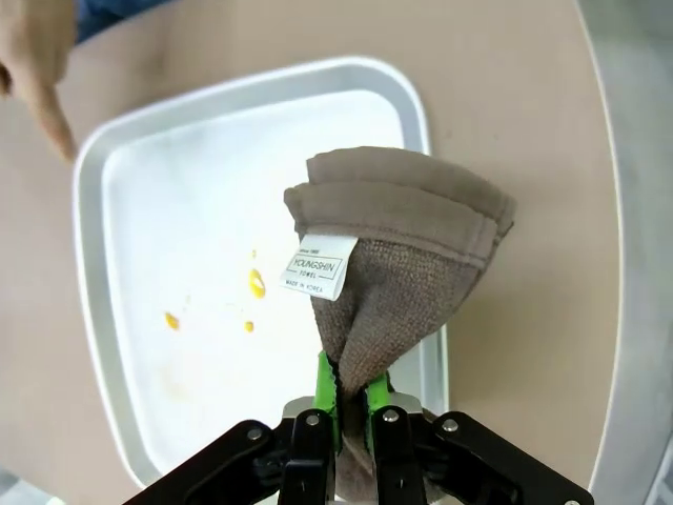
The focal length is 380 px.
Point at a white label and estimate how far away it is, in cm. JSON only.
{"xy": [317, 268], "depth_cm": 12.0}
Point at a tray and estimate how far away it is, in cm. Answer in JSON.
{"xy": [181, 181], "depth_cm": 28.9}
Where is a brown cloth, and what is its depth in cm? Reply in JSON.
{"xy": [431, 223], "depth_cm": 10.8}
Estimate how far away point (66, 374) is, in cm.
34.2
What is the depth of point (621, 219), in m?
0.230
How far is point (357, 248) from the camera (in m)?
0.114
